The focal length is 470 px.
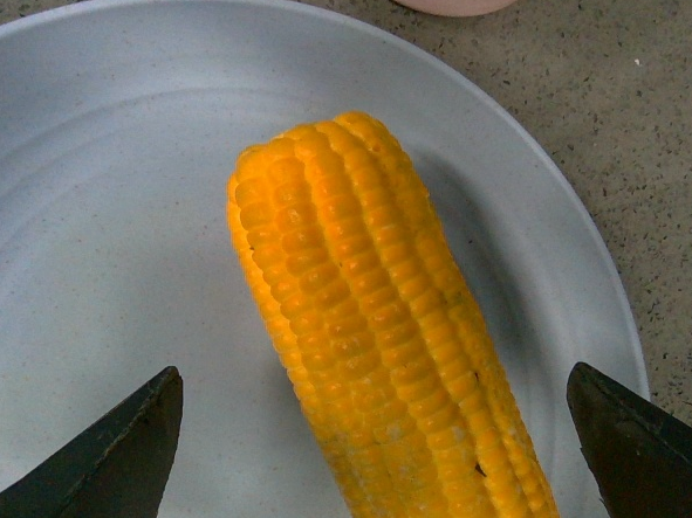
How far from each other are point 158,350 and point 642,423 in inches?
4.41

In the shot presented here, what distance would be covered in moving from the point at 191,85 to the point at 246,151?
1.58 inches

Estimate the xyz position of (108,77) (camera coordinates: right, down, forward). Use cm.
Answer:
(-6.2, -4.7, 12.0)

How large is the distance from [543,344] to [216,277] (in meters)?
0.102

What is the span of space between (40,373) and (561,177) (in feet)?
0.509

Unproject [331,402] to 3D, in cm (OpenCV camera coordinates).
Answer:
(-0.3, 3.0, 9.7)

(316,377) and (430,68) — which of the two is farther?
(430,68)

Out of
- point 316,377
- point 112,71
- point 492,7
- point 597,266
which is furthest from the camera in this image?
point 492,7

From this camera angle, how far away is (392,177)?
10.4cm

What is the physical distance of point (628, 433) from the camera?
8.3 centimetres

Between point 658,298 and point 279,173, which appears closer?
point 279,173

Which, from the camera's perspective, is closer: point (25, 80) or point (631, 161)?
point (25, 80)

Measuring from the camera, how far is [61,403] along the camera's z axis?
11.7cm

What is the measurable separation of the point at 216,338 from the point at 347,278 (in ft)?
0.175

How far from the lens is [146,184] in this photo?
0.131 m

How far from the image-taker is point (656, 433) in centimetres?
7.7

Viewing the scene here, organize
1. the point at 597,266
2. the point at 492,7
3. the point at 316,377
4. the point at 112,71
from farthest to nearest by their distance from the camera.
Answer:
the point at 492,7 → the point at 597,266 → the point at 112,71 → the point at 316,377

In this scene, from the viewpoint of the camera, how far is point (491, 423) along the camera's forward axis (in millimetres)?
96

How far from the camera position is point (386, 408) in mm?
93

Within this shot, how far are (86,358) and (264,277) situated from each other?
0.191 ft

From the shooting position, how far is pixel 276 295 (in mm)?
100

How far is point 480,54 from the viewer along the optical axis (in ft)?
0.595

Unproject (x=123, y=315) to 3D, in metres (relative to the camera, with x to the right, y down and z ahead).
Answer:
(-0.061, 0.015, 0.125)
